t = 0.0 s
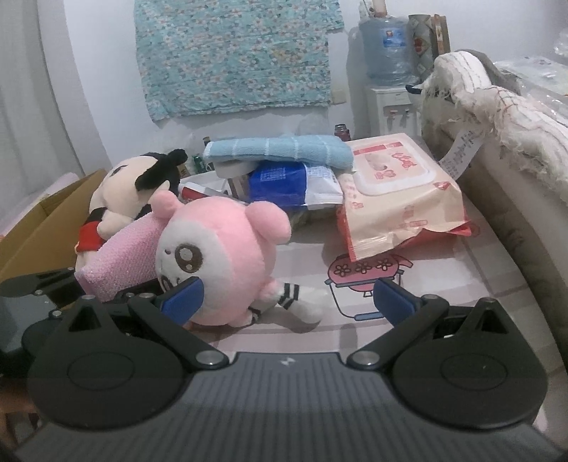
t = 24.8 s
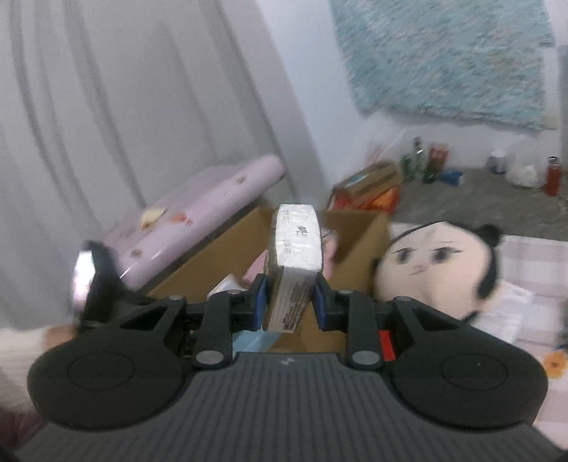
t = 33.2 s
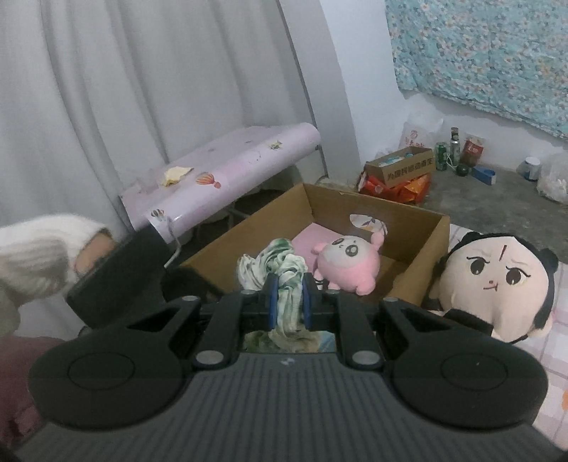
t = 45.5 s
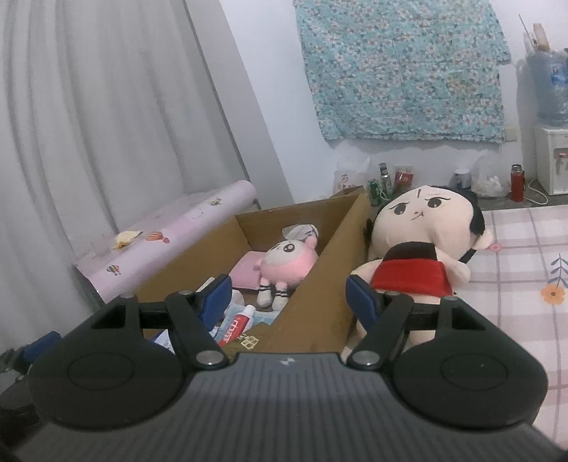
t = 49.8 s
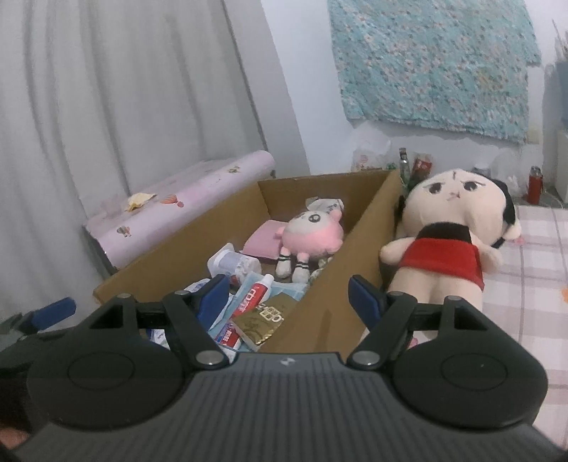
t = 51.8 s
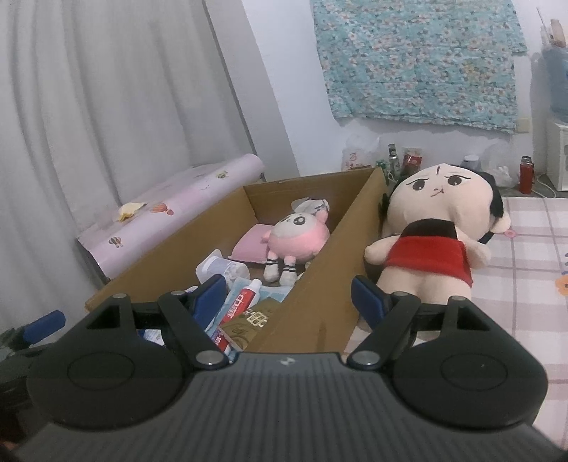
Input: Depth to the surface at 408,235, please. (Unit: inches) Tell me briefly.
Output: That's 10.4 inches.
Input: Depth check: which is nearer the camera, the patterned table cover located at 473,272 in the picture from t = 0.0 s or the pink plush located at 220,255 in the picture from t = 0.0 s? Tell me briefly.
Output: The closer one is the pink plush.
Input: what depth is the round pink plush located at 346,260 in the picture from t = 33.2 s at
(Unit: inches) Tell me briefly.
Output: 15.4 inches, roughly.
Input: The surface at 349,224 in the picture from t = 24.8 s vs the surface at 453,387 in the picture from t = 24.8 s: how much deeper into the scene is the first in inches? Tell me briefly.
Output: 15.8 inches, approximately.
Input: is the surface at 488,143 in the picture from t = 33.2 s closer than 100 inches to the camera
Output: yes
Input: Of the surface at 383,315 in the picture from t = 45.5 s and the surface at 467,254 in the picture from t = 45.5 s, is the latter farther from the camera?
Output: yes
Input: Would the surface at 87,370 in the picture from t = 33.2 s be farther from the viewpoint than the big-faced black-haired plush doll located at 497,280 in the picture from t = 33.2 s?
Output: no
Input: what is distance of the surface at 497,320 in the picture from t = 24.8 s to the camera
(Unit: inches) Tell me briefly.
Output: Roughly 9.2 inches from the viewpoint.
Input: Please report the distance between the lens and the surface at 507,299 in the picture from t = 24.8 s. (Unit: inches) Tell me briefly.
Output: That's 9.8 inches.
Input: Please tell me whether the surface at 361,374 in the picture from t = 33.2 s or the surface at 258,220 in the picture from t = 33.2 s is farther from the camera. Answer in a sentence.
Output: My answer is the surface at 258,220 in the picture from t = 33.2 s.
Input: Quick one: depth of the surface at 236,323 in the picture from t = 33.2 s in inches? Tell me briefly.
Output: Estimated at 2.9 inches.
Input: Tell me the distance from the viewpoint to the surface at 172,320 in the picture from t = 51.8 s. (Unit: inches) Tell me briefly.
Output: I'd estimate 2.8 inches.
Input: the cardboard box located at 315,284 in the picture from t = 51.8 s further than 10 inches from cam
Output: no
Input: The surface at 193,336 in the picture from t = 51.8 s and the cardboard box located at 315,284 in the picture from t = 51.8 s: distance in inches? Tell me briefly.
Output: ~5.5 inches
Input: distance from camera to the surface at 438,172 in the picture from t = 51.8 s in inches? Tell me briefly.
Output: Around 11.2 inches.
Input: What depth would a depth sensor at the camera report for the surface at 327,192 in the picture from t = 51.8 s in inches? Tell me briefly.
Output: Close to 18.3 inches.
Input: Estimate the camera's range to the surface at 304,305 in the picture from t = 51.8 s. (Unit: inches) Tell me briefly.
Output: Around 7.3 inches.
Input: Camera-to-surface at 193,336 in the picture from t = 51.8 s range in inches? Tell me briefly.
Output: The depth is 2.6 inches.
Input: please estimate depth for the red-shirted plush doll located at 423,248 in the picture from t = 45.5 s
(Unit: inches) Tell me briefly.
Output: Approximately 10.3 inches.
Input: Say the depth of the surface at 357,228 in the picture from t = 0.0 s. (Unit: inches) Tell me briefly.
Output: Somewhere near 9.5 inches.
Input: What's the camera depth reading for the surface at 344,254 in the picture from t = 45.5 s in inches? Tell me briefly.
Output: Its depth is about 12.3 inches.
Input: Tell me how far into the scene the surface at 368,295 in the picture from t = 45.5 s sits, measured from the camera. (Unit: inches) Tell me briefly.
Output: Roughly 4.0 inches.
